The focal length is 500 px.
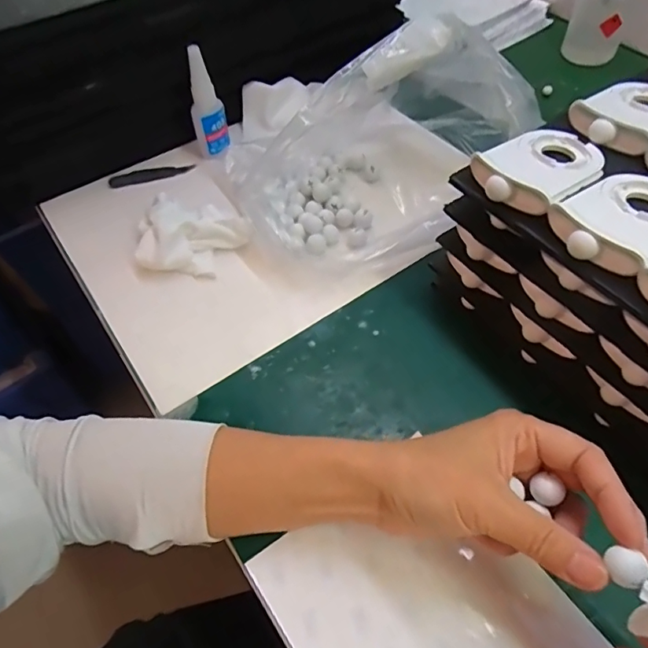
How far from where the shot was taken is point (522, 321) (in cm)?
33.6

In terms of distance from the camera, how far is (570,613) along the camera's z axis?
27.7 cm

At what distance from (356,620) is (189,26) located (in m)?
0.48

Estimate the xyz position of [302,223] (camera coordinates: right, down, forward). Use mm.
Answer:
(-19, -89, 444)

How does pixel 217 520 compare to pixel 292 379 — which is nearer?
pixel 217 520

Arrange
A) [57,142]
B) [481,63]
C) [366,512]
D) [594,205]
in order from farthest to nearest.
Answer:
[57,142] > [481,63] > [594,205] > [366,512]

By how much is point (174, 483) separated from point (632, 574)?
0.22 m

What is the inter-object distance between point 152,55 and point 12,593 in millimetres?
422

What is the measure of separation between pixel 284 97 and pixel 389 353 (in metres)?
0.31

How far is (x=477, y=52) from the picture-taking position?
401 millimetres

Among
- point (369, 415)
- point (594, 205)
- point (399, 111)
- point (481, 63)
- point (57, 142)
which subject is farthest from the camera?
point (399, 111)

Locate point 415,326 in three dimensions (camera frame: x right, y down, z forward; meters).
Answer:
(0.072, 0.002, 0.396)

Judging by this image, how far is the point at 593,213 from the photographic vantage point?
28.5 centimetres

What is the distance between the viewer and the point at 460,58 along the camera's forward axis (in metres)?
0.41

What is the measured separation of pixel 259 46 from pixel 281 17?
0.04 metres

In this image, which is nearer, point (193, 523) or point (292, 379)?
point (193, 523)

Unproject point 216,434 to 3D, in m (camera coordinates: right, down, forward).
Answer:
(-0.062, 0.064, 0.289)

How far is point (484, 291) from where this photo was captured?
371mm

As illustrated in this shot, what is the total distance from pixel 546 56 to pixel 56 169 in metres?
0.59

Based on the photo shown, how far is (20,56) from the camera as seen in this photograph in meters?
0.38

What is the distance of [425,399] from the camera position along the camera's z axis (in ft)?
1.19

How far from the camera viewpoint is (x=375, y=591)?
279 mm
